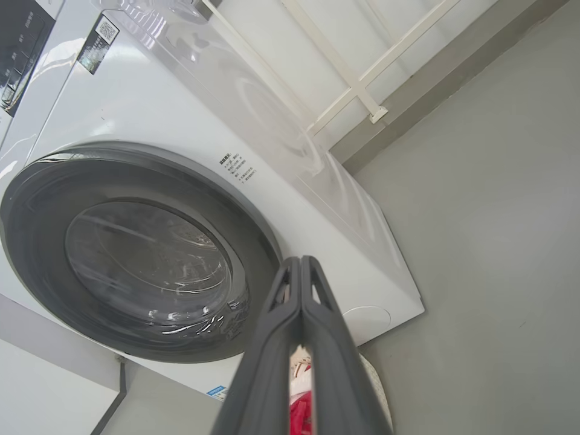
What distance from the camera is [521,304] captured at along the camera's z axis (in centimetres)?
49.2

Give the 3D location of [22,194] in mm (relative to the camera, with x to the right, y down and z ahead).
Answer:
(-361, -32, 395)

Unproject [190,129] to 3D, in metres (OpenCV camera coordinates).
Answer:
(-0.133, -0.115, 0.401)

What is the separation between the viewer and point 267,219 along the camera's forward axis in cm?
45.4

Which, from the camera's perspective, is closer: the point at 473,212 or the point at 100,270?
the point at 100,270

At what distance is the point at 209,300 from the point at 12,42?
46.1cm

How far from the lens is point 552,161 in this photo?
635 millimetres

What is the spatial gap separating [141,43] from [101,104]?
0.094m

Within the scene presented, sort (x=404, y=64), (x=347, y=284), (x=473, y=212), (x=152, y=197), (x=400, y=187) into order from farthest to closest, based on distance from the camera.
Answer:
(x=404, y=64)
(x=400, y=187)
(x=473, y=212)
(x=347, y=284)
(x=152, y=197)

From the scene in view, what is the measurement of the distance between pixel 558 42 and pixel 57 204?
4.291 feet

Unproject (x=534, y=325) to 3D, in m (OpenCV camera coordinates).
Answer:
(0.394, 0.174, 0.455)

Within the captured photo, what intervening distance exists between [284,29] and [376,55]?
376 mm

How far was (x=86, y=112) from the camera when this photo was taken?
0.393m

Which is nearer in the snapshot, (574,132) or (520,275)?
(520,275)

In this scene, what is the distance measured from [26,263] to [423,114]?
4.204ft

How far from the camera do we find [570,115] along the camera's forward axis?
672mm

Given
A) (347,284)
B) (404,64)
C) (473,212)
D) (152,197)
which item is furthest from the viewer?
(404,64)

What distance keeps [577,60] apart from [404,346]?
2.840ft

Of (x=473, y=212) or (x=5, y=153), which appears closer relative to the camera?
(x=5, y=153)

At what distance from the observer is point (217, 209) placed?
1.327ft

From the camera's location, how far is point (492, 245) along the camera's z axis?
0.615m

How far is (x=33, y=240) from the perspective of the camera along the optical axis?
0.436 meters

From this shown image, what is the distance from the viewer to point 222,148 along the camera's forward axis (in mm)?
412
